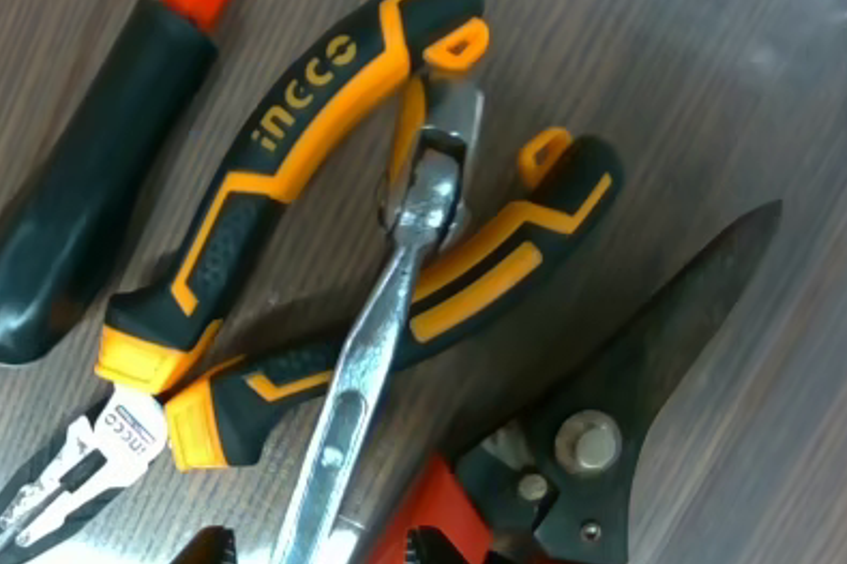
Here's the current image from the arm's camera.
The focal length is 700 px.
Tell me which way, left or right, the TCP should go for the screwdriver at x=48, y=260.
Left
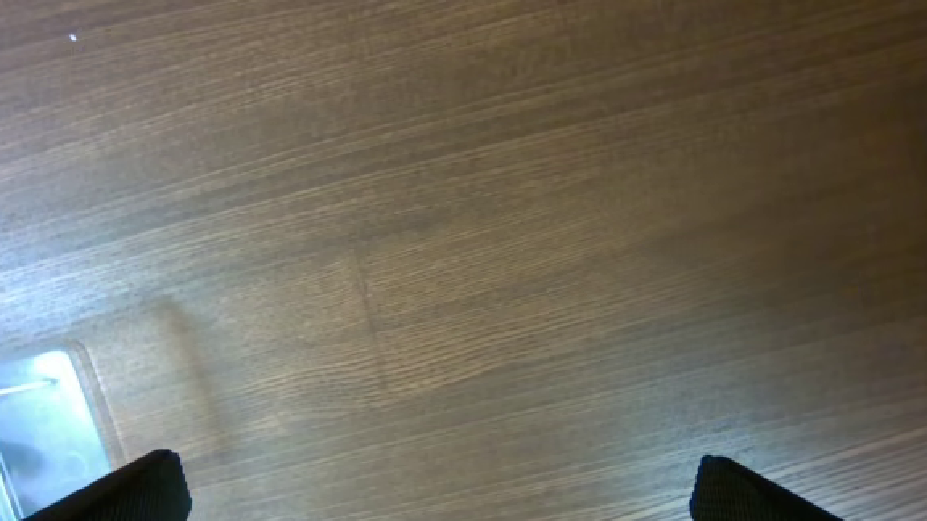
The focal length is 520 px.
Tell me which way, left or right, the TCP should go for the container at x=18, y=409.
Left
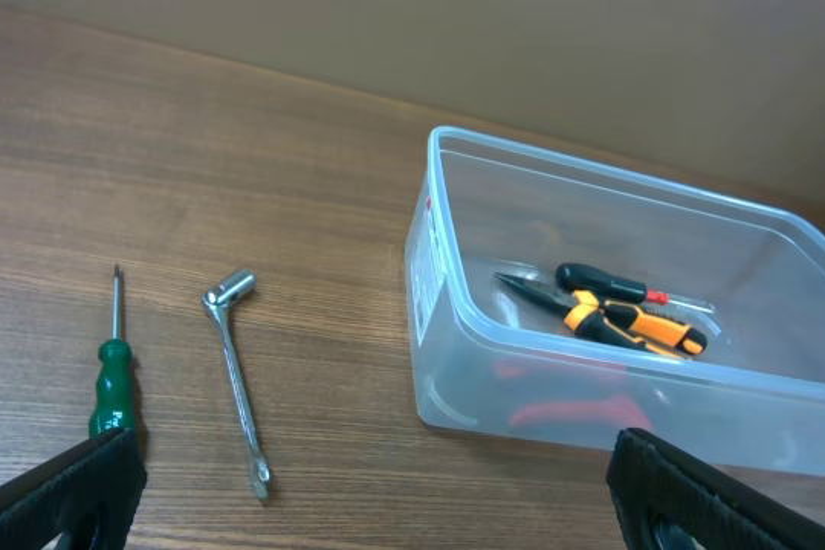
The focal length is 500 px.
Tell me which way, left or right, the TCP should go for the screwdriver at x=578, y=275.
Right
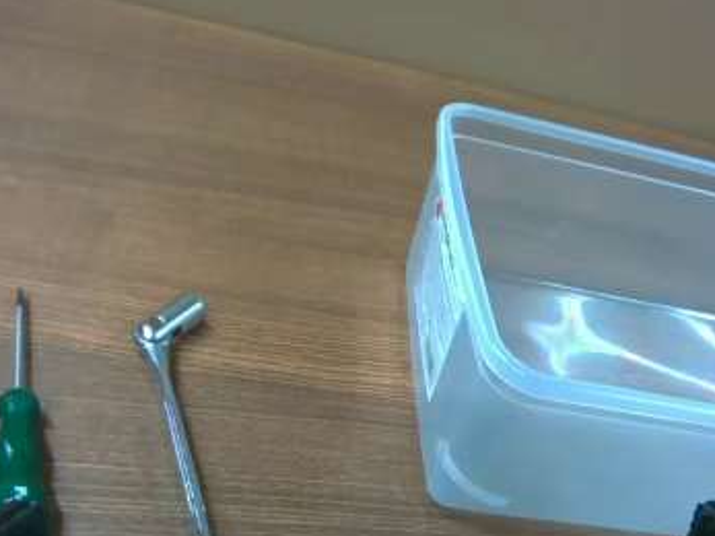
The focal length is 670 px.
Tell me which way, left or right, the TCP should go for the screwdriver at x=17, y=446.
Left
